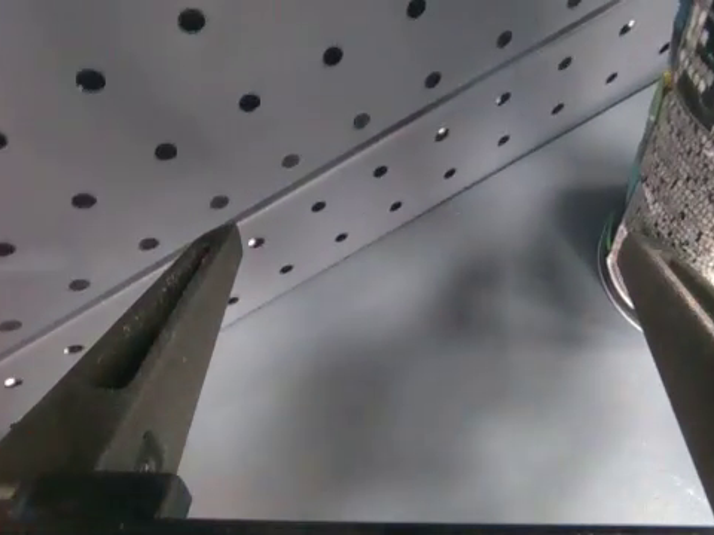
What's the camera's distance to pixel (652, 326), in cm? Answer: 10.4
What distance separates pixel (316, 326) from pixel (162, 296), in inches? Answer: 3.8
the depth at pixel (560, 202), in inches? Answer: 7.3
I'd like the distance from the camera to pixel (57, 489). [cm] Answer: 6.5
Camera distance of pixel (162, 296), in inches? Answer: 3.9
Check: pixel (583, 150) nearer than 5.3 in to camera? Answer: no
